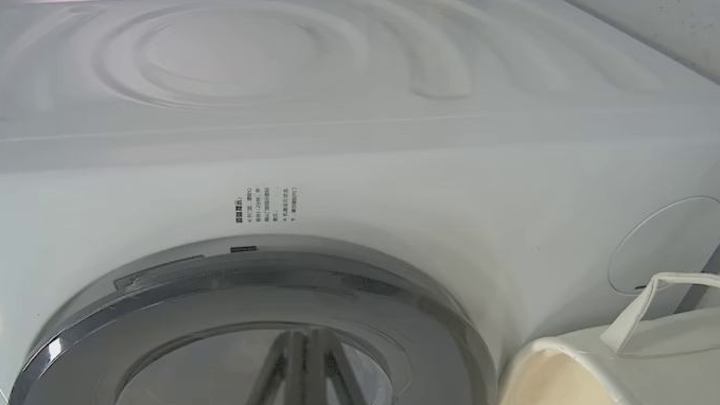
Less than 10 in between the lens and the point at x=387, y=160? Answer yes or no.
No
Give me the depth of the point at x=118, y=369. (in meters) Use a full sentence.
The point at x=118, y=369 has a depth from the camera of 0.43 m.
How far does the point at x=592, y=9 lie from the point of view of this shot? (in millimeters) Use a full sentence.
Looking through the camera, the point at x=592, y=9 is about 744 mm away.
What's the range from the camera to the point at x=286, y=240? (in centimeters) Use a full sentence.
The camera sees the point at x=286, y=240 at a depth of 40 cm.
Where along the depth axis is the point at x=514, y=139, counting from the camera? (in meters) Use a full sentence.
In camera coordinates, the point at x=514, y=139 has a depth of 0.42 m.
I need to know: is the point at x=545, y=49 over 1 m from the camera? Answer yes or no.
No
